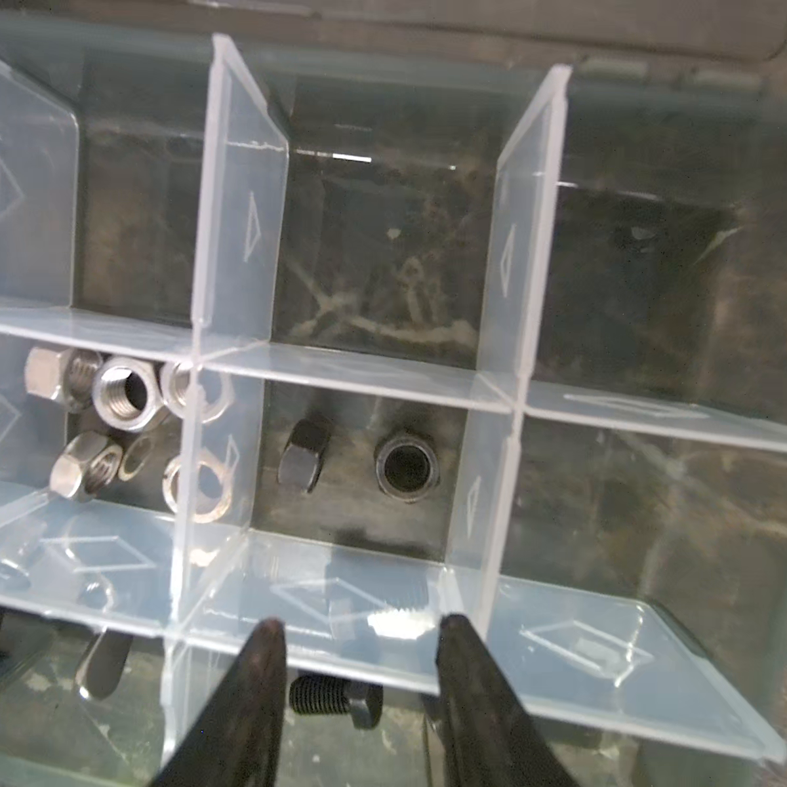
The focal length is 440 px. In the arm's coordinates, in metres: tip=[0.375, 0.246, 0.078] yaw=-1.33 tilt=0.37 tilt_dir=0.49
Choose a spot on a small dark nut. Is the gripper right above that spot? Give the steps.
Small dark nut: pixel (308, 438)
Where the gripper would land: (381, 520)
Offset right in the image ~ -0.023 m
Offset up in the image ~ 0.031 m
Image right, in the arm's axes = (cos(yaw), sin(yaw)) = (cos(-1.33), sin(-1.33)) = (0.238, -0.971)
Image up, in the arm's axes = (-sin(yaw), cos(yaw)) = (0.971, 0.238)
Move = offset right * image right + offset up * image up = -0.023 * (0.238, -0.971) + 0.031 * (0.971, 0.238) = (0.025, 0.030) m
New position = tip + move = (0.375, 0.246) + (0.025, 0.030) = (0.400, 0.276) m
Length of the move = sqrt(0.025**2 + 0.030**2) = 0.039 m
Lined up (within 0.02 m)? 0.039 >= 0.02, so no
